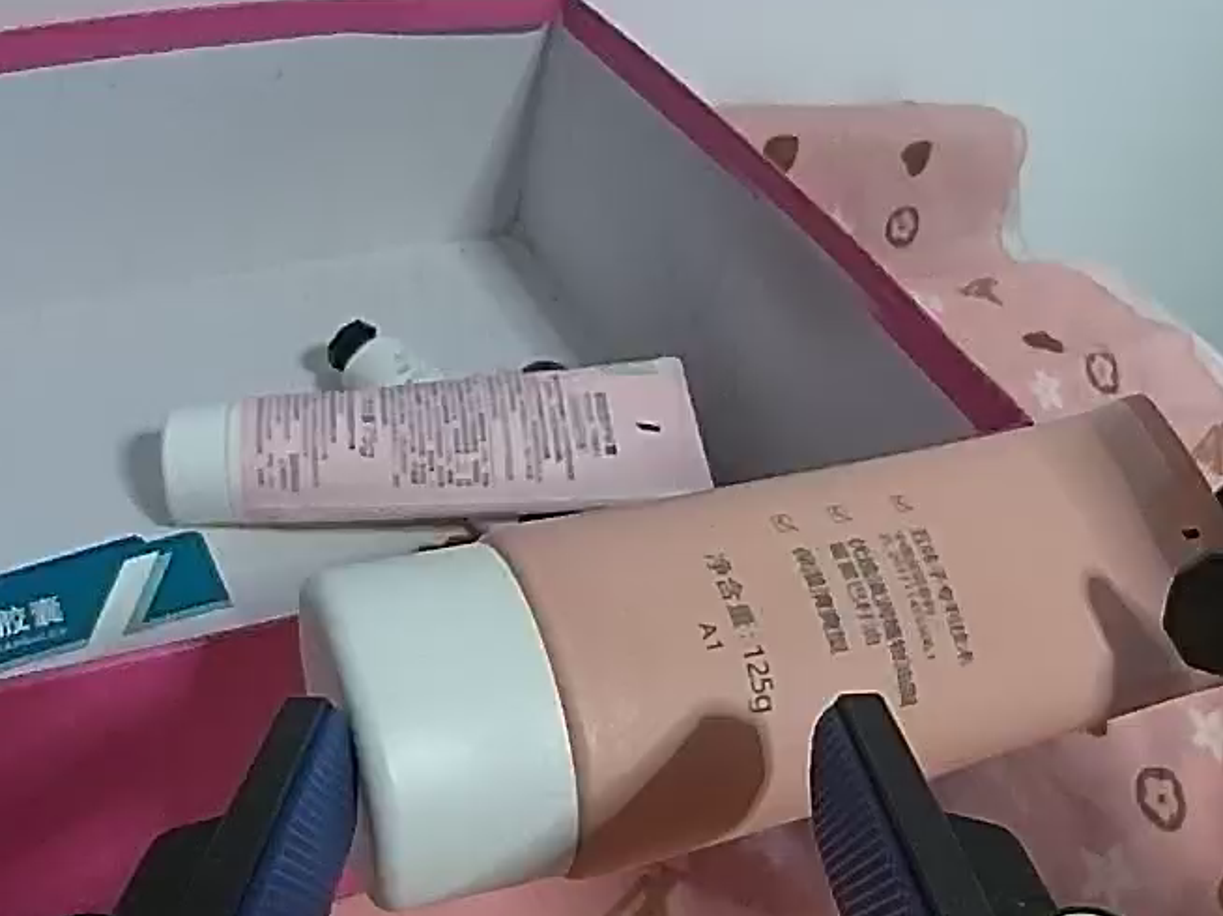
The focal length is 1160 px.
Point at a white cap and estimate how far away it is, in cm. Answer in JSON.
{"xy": [432, 660], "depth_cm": 12.1}
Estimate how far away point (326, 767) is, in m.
0.11
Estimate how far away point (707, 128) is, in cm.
32.7
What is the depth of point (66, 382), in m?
0.34
